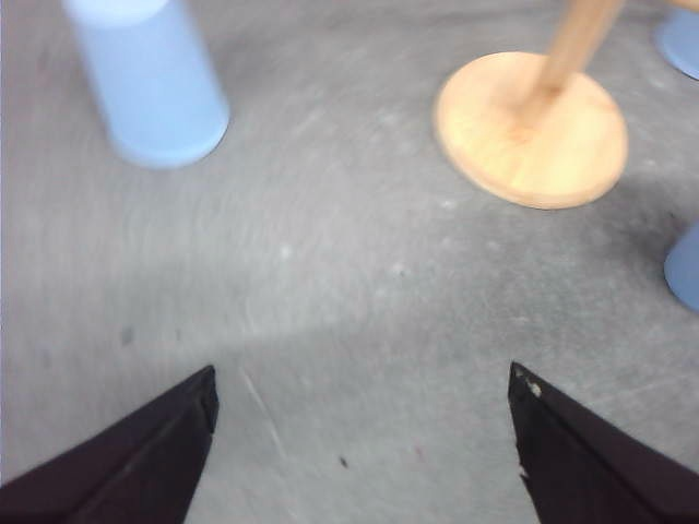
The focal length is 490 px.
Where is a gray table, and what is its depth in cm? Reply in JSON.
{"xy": [360, 284], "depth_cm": 33.2}
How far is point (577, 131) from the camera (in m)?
0.392
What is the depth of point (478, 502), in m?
0.281
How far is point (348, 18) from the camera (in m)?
0.444
